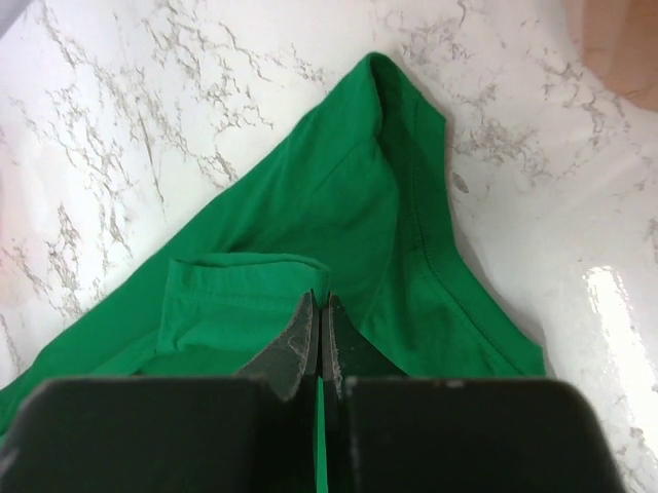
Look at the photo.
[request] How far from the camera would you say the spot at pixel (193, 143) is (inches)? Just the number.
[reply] 12.7
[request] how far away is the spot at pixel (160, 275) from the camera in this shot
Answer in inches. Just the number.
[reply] 13.6
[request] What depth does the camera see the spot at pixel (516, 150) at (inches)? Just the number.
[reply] 8.4
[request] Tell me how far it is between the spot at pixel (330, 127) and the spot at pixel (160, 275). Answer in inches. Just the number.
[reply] 7.8
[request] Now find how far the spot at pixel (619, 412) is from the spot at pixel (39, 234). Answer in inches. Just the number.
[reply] 21.2
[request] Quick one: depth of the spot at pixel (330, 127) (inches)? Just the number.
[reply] 10.1
